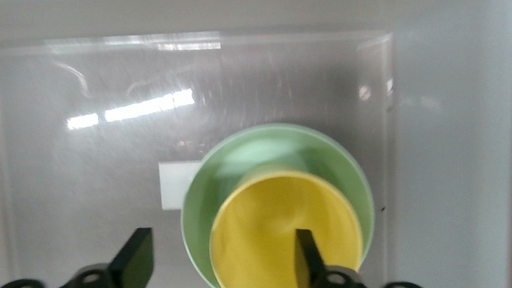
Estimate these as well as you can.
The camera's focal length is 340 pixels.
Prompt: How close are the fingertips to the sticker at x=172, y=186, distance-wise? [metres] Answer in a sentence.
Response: The distance separating the sticker at x=172, y=186 from the fingertips is 0.106 metres.

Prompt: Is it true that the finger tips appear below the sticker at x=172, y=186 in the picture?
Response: Yes.

